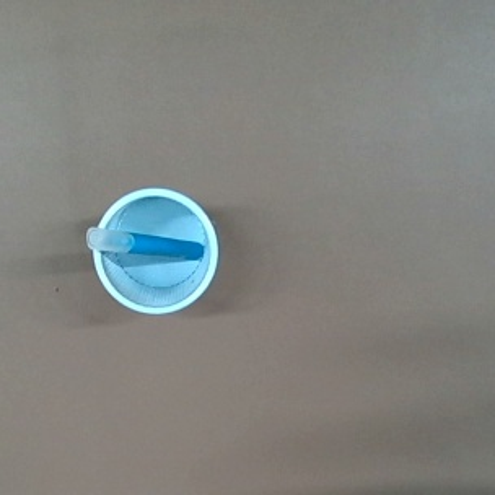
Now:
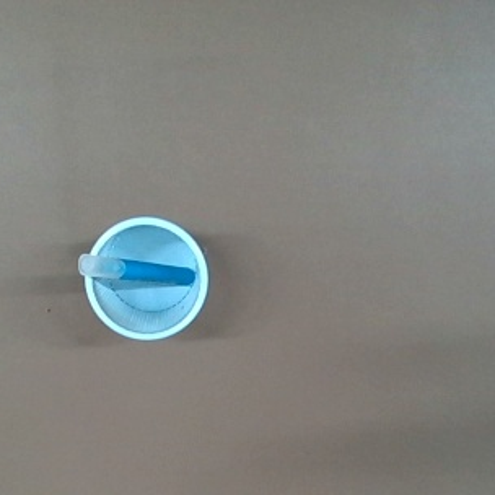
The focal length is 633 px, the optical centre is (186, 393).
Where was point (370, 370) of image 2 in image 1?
[384, 341]
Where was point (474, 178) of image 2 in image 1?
[486, 140]
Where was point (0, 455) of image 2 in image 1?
[13, 438]
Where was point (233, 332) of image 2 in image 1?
[244, 307]
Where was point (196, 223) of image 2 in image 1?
[204, 196]
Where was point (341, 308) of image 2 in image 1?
[353, 278]
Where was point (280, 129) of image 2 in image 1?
[287, 96]
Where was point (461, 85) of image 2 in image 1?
[471, 45]
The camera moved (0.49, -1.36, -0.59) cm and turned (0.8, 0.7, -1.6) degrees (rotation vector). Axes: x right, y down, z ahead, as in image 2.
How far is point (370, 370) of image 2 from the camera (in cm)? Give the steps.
Match in image 1: (384, 341)
Lens distortion: small
With the camera's turn undone = (384, 341) rotated by (-0.8, -0.7, 1.6) degrees = (377, 355)
Parallax in y = 355 − 370 = -15 px
Pixels from centre = 355 − 393 = -38 px
Depth = (focal length × move down − pixels from centre × move ahead) / parallax = (633 × (-1.36) − (-38) × (-0.59)) / (-15) = (-860.88 − 22.42) / (-15) = -883.3 / (-15) = 58.9 cm
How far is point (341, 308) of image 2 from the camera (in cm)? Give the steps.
Match in image 1: (353, 278)
Lens distortion: small
With the camera's turn undone = (353, 278) rotated by (-0.8, -0.7, 1.6) degrees = (347, 292)
Parallax in y = 292 − 308 = -16 px
Pixels from centre = 292 − 393 = -101 px
Depth = (focal length × move down − pixels from centre × move ahead) / parallax = (633 × (-1.36) − (-101) × (-0.59)) / (-16) = (-860.88 − 59.59) / (-16) = -920.47 / (-16) = 57.5 cm
